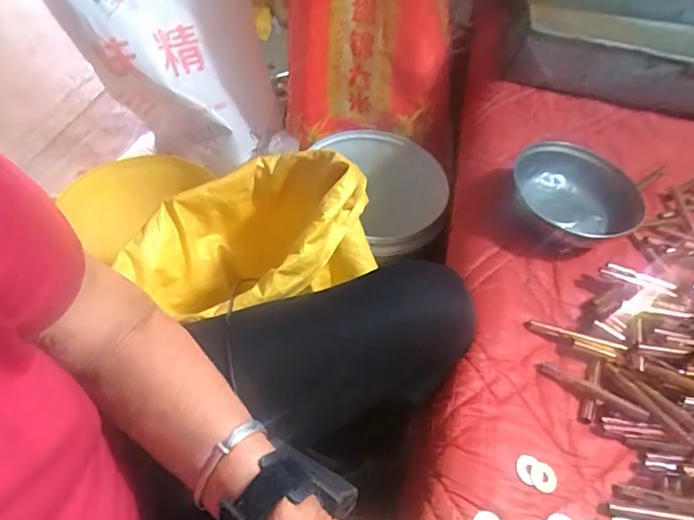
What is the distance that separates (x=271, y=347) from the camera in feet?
1.51

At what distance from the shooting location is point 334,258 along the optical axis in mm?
645

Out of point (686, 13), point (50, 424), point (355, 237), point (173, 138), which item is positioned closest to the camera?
point (50, 424)

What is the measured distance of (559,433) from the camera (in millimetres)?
417

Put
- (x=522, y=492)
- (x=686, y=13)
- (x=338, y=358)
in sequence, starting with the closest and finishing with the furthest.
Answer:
(x=522, y=492) < (x=338, y=358) < (x=686, y=13)

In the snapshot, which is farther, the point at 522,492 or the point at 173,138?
the point at 173,138

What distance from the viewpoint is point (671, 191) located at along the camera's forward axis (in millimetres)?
609

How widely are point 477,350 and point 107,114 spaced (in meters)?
1.39

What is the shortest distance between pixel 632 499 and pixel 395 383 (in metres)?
0.20

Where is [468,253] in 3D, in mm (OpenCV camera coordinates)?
(136, -7, 544)

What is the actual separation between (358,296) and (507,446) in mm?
180

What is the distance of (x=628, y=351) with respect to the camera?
450 mm

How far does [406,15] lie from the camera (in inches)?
31.19

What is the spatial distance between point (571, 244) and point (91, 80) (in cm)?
176.3

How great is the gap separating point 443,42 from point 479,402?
0.66 metres

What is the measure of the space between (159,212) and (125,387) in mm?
419

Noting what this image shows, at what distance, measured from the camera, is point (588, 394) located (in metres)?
0.43

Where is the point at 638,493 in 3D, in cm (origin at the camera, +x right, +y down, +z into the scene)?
(23.1, 18.5, 38.7)

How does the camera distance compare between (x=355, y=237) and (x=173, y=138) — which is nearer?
(x=355, y=237)

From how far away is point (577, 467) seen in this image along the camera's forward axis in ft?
1.32

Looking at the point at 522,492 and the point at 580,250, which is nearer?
the point at 522,492

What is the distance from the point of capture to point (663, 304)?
0.47 metres

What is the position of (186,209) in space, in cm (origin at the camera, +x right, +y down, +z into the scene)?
(-22.6, -7.2, 69.0)
